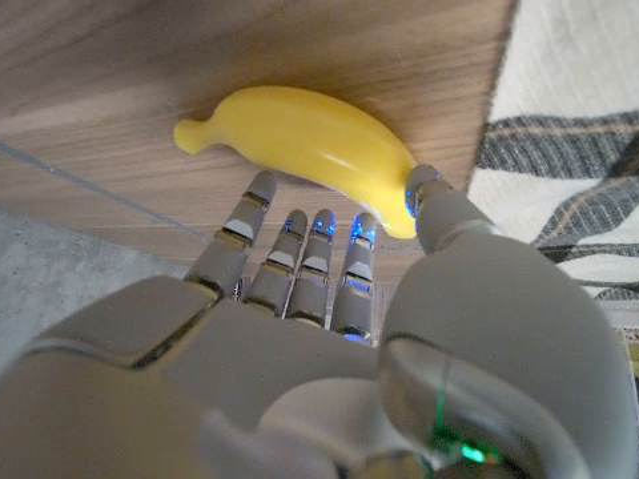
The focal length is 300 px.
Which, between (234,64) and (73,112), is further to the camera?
(73,112)

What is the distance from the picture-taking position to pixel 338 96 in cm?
13.4

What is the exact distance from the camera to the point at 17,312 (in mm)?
408

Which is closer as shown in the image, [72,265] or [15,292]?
[15,292]

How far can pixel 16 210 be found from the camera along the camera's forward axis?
0.395 meters

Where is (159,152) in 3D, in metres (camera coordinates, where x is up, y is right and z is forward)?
(0.053, -0.106, 0.204)

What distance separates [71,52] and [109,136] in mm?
65

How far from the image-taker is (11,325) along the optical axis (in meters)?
0.402

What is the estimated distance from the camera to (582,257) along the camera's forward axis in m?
0.257

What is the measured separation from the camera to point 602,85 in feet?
0.340

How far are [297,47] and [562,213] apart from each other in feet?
0.618

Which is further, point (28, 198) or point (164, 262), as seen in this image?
point (164, 262)

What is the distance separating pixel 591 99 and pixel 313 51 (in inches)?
4.21

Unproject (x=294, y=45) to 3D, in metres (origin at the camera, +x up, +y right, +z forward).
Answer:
(0.067, -0.009, 0.113)

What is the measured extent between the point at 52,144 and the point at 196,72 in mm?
153

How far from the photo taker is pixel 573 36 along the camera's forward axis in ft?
0.301

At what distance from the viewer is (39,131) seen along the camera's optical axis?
0.200m

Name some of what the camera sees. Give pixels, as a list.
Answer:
- yellow plastic banana (300, 140)
